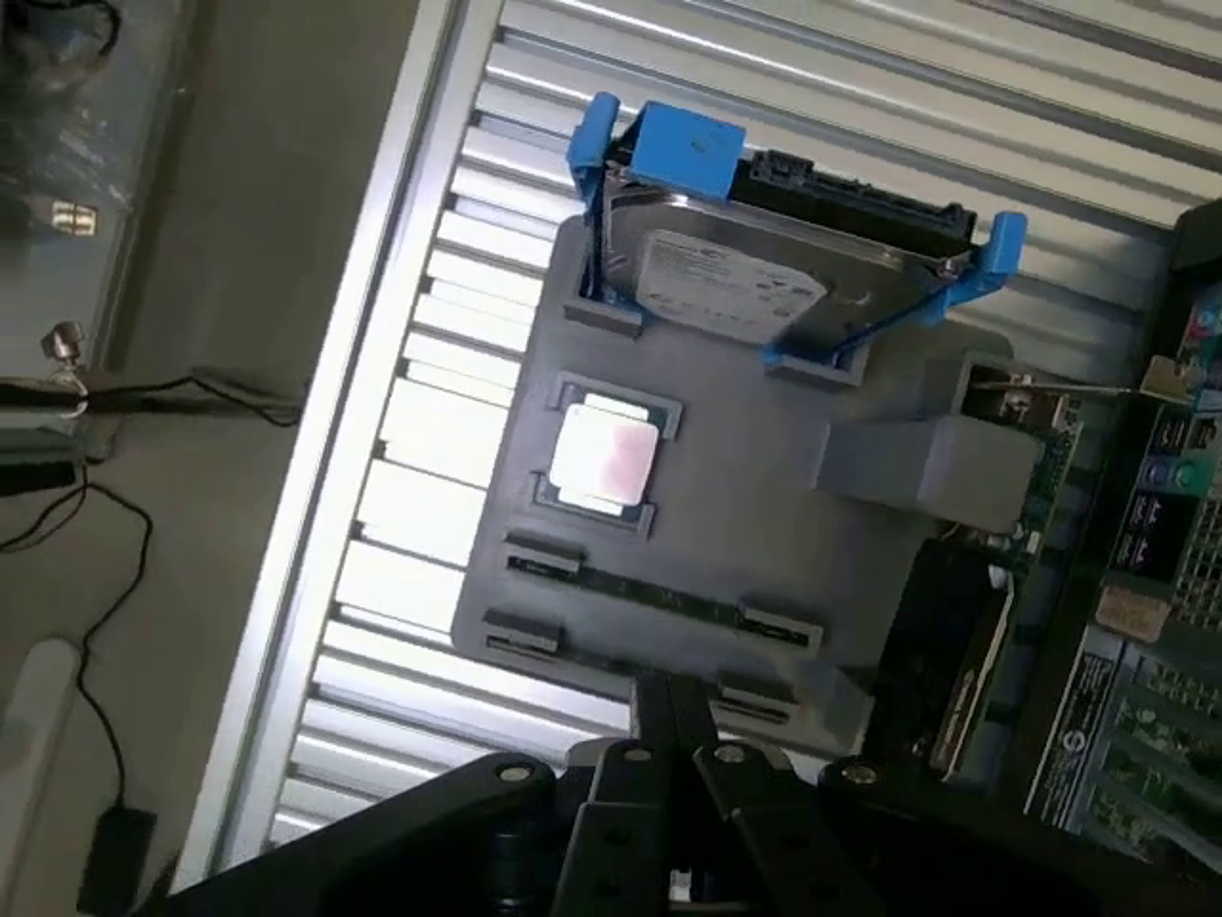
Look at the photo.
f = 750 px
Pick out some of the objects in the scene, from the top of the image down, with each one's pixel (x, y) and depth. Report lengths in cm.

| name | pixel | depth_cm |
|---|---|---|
| gray plastic block | [959, 469] | 20.8 |
| gray plastic block | [751, 581] | 34.6 |
| black power adapter | [121, 843] | 122.4 |

